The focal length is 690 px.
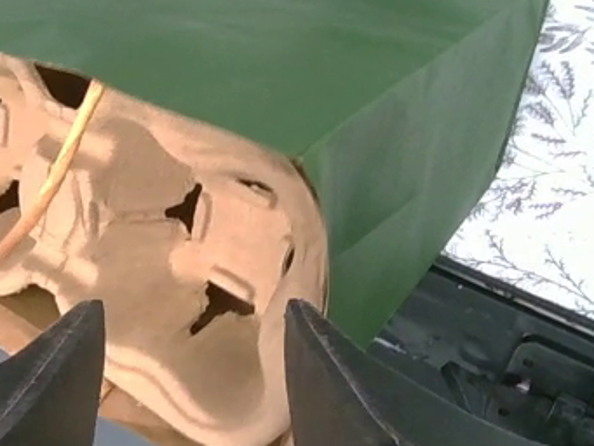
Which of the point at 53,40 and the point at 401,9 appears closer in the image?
the point at 53,40

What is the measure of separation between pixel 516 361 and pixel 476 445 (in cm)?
39.0

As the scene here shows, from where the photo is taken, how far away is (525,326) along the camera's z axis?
0.43 meters

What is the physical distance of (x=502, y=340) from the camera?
0.44 meters

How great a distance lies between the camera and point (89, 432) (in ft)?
0.40

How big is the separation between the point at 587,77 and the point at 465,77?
16.6cm

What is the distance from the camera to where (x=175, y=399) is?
0.21m

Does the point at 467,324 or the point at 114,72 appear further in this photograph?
the point at 467,324

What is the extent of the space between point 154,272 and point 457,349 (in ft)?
0.91

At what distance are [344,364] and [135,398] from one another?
132mm

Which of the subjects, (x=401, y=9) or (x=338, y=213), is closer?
(x=338, y=213)

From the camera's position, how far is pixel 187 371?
0.21m

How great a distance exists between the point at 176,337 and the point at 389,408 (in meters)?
0.14

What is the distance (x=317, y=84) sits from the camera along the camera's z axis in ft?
0.55

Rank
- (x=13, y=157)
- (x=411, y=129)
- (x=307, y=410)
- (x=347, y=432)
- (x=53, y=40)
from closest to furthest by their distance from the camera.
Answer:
(x=347, y=432) < (x=307, y=410) < (x=53, y=40) < (x=411, y=129) < (x=13, y=157)

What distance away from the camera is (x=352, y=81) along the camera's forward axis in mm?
174

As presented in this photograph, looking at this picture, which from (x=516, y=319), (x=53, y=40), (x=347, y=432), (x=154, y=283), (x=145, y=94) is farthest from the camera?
(x=516, y=319)

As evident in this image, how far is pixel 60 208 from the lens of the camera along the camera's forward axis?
0.23 meters

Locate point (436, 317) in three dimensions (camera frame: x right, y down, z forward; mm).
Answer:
(89, 62, 460)

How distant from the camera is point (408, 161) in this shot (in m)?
0.21

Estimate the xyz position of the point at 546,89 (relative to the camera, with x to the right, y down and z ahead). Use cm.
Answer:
(13.2, -7.1, 38.9)

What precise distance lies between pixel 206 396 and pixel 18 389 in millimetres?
121

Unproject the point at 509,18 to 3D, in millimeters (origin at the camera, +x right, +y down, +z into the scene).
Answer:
(84, -82, 289)
